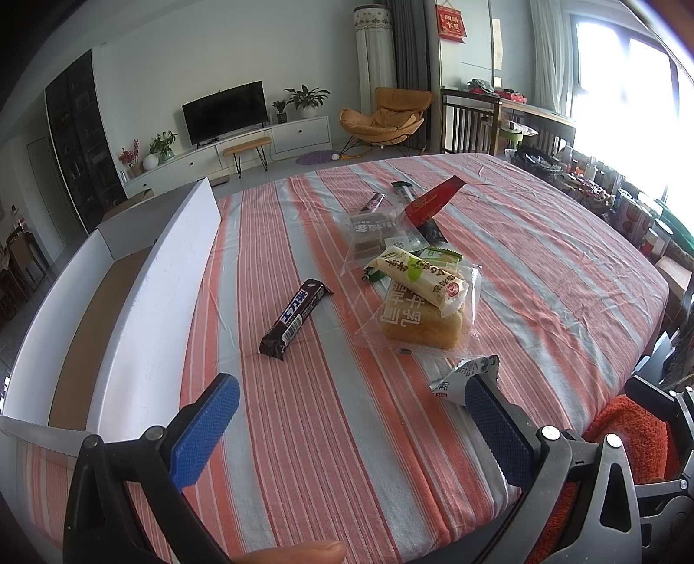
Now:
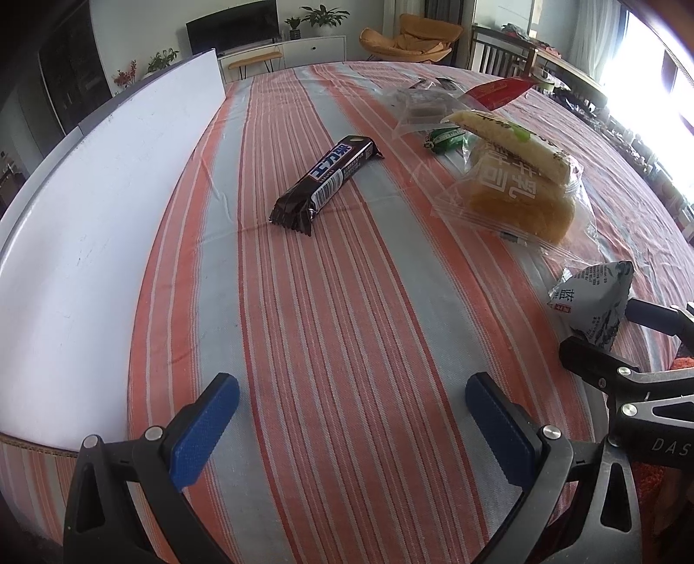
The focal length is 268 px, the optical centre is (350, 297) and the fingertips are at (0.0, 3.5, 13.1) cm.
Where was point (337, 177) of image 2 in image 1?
[297, 320]
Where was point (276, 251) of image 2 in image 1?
[264, 371]
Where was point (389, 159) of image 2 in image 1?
[337, 293]
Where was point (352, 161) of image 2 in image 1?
[307, 305]
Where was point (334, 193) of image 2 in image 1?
[298, 329]
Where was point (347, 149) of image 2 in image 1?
[305, 295]
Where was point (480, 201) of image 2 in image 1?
[385, 330]
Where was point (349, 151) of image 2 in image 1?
[306, 297]
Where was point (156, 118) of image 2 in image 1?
[174, 267]
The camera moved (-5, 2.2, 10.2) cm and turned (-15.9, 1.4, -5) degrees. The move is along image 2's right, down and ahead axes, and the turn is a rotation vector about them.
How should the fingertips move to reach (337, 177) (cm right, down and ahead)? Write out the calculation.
Same point in image 1: (297, 320)
Lens distortion: too large to triangulate
Depth by eye ≈ 15.8 cm
Right of the camera ≈ -0.9 cm
Down from the camera ≈ -7.7 cm
From the fingertips = (right, down, depth) − fingertips = (-0.9, -7.7, 15.8) − (0.0, 3.5, 13.1) = (-0.9, -11.2, 2.7) cm
Would the fingertips close on that exact spot? no
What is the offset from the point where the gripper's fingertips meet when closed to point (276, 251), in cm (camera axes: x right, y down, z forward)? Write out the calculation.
Same point in image 1: (264, 371)
Lens distortion: too large to triangulate
Depth by eye ≈ 14.8 cm
Right of the camera ≈ -4.3 cm
Down from the camera ≈ -2.7 cm
From the fingertips = (right, down, depth) − fingertips = (-4.3, -2.7, 14.8) − (0.0, 3.5, 13.1) = (-4.3, -6.2, 1.7) cm
Would the fingertips close on that exact spot? no
